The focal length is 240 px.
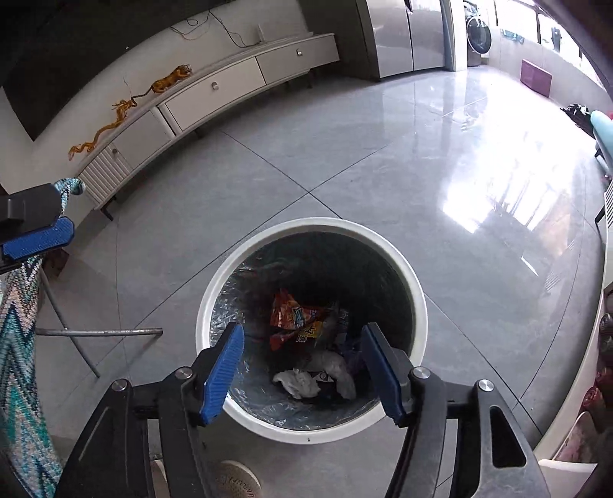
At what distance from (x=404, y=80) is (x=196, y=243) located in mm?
1612

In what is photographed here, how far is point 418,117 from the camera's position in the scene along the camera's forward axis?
2.680 ft

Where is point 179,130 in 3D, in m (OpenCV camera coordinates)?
(-0.673, -0.752, 1.011)

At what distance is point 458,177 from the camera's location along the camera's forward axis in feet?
1.972

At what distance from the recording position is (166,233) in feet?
2.610

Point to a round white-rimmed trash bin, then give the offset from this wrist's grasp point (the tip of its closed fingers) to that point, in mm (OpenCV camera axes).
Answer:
(416, 284), offset (114, -19, 90)

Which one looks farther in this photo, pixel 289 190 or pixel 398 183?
pixel 289 190

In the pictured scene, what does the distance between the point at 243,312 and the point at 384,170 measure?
24.74 inches

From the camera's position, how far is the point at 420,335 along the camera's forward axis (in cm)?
19.3

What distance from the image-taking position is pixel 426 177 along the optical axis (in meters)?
0.626

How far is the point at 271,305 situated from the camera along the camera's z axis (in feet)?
1.160

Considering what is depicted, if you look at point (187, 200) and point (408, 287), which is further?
point (187, 200)

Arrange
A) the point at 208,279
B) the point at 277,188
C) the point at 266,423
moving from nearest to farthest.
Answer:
the point at 266,423 → the point at 208,279 → the point at 277,188

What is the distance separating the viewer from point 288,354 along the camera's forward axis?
1.123ft

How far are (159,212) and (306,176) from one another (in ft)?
2.197

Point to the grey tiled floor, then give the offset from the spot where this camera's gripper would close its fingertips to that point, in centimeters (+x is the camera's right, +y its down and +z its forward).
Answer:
(383, 161), offset (27.2, -39.1, 57.3)

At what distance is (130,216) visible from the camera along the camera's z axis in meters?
0.976

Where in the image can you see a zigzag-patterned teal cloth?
[19, 345]

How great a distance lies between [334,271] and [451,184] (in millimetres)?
558

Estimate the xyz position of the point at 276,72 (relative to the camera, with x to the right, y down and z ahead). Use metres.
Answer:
(-0.156, -1.158, 1.040)

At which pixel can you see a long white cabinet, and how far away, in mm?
[215,92], 963 mm
